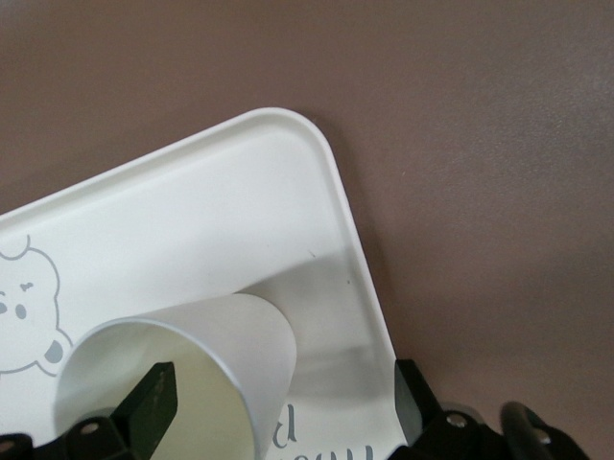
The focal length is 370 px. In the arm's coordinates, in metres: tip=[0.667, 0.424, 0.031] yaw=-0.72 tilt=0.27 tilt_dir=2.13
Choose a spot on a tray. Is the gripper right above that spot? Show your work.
Tray: pixel (192, 211)
Where the gripper would land: (284, 366)
Offset right in the picture ≈ -0.061 m
Offset up in the picture ≈ 0.071 m
Picture right, in the arm's axes = (cos(yaw), sin(yaw)) = (cos(-0.72), sin(-0.72)) = (0.752, -0.659)
Picture up, in the arm's axes = (-sin(yaw), cos(yaw)) = (0.659, 0.752)
Move = offset right · picture right + offset up · picture up = -0.061 · (0.752, -0.659) + 0.071 · (0.659, 0.752) = (0.001, 0.094) m
Target = tip + move = (0.667, 0.424) + (0.001, 0.094) = (0.668, 0.518) m
Distance to move = √(0.001² + 0.094²) = 0.094 m
Lined up (within 0.02 m)? 0.094 ≥ 0.02, so no
